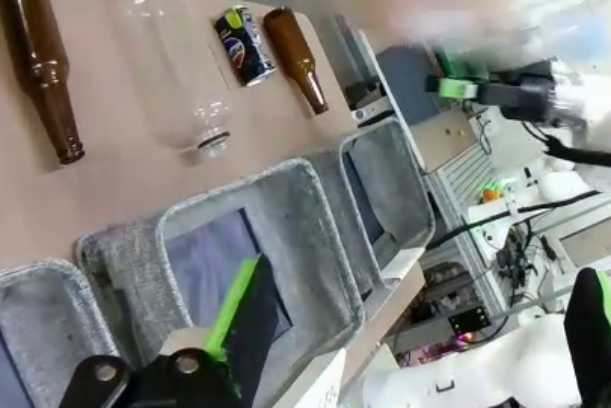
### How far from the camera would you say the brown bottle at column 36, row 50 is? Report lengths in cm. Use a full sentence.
By my estimate, the brown bottle at column 36, row 50 is 41.8 centimetres from the camera.

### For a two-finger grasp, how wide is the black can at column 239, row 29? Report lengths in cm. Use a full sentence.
The real width of the black can at column 239, row 29 is roughly 5.8 centimetres.

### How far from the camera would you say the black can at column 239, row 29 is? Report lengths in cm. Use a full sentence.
The depth at the black can at column 239, row 29 is 76.9 centimetres.

